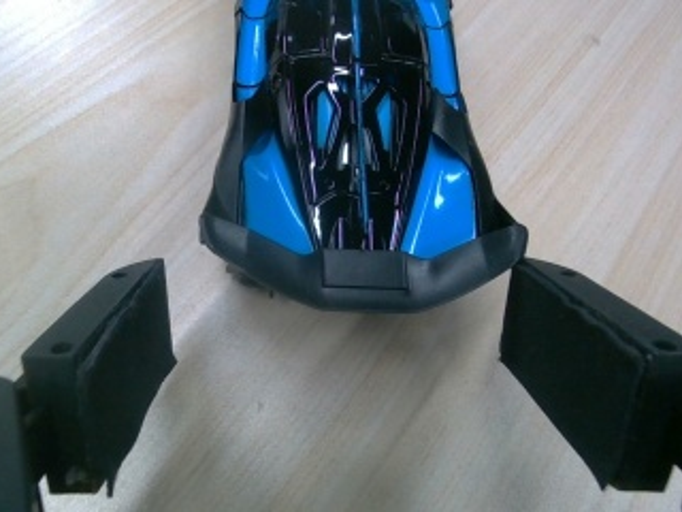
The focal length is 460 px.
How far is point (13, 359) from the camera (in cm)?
11.5
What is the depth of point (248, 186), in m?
0.10
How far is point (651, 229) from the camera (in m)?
0.14
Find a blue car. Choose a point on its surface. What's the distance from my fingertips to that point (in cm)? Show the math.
Where the fingertips would meet: at (331, 287), depth ≈ 11.4 cm
Blue car: at (356, 216), depth ≈ 10.4 cm
Ahead = object depth − fingertip depth = 10.4 − 11.4 = -1.0 cm
Right of the fingertips ≈ 0.5 cm
Down from the fingertips ≈ -1.6 cm
Straight-line distance = √(ahead² + right² + down²) = √((-1.0)² + 0.5² + (-1.6)²) = 2.0 cm
